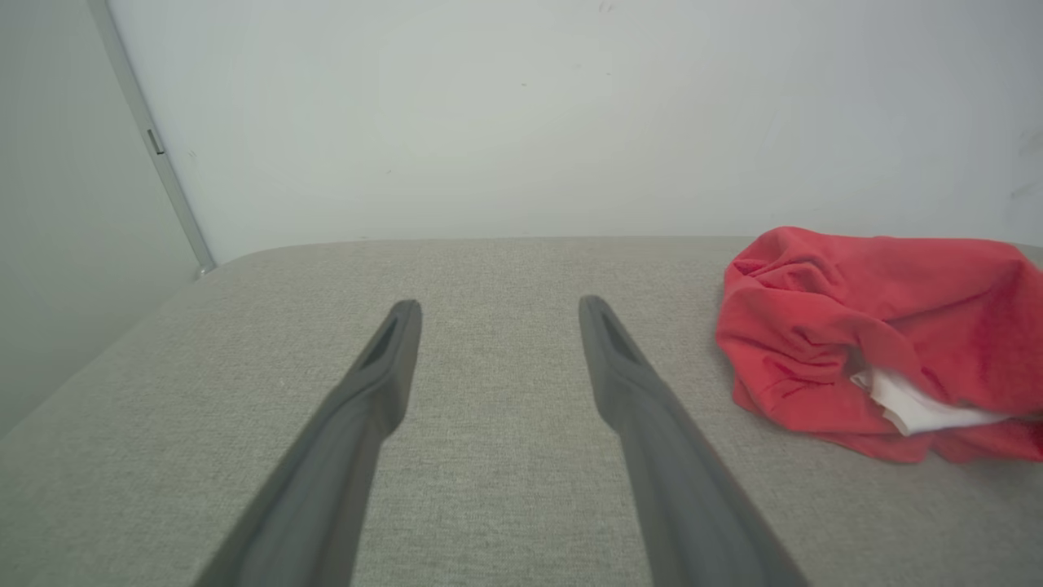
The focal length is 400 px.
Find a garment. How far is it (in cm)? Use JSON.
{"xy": [917, 308], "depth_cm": 20.9}
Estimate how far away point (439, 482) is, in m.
0.207
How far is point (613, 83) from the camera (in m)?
0.558
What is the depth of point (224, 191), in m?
0.639
